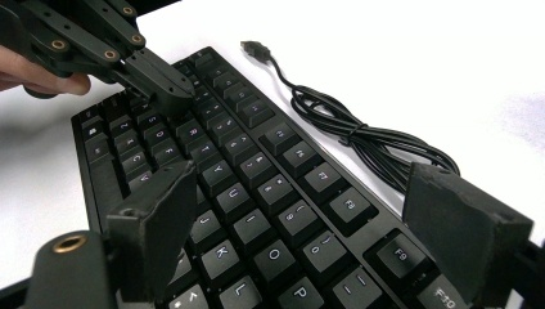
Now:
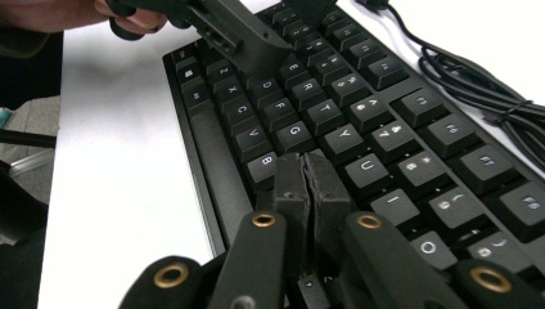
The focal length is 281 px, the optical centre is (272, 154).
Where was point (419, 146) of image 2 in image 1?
[277, 170]
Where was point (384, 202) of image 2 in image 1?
[244, 222]
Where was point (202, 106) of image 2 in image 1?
[102, 159]
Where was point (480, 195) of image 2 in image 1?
[318, 204]
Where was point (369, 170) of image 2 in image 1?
[235, 197]
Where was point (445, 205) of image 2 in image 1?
[290, 216]
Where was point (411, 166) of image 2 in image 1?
[268, 188]
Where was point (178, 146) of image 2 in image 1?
[82, 199]
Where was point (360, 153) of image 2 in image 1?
[229, 184]
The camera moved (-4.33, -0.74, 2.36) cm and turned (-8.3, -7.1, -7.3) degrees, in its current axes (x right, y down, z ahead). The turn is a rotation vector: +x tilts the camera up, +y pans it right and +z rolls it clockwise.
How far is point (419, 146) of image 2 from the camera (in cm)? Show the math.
Same point in image 1: (277, 170)
Lens distortion: small
With the camera's turn undone = (277, 170) rotated by (8.3, 7.1, 7.3) degrees = (313, 132)
Shift in x = 313 − 419 = -106 px
Pixels from centre = 313 − 272 = 41 px
Depth = (focal length × move right − pixels from centre × move ahead) / shift = (281 × (-4.33) − 41 × 2.36) / (-106) = (-1216.73 − 96.76) / (-106) = -1313.49 / (-106) = 12.4 cm
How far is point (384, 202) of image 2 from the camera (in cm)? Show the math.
Same point in image 1: (244, 222)
Lens distortion: small
With the camera's turn undone = (244, 222) rotated by (8.3, 7.1, 7.3) degrees = (274, 178)
Shift in x = 274 − 384 = -110 px
Pixels from centre = 274 − 272 = 2 px
Depth = (focal length × move right − pixels from centre × move ahead) / shift = (281 × (-4.33) − 2 × 2.36) / (-110) = (-1216.73 − 4.72) / (-110) = -1221.45 / (-110) = 11.1 cm
